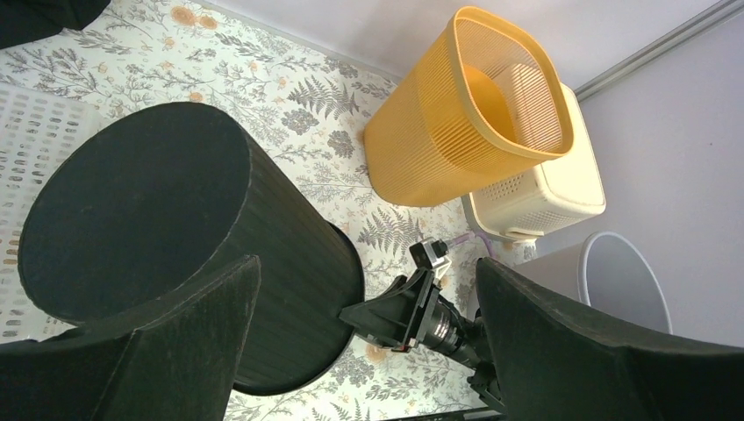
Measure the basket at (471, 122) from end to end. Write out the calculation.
Real span: about 36.5 cm
Edges: (364, 139), (552, 67)
Span in the image = sqrt((552 - 364)^2 + (139 - 67)^2) = 201 px
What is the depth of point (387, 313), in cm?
44.8
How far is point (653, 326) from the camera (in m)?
0.654
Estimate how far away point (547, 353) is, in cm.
8.8
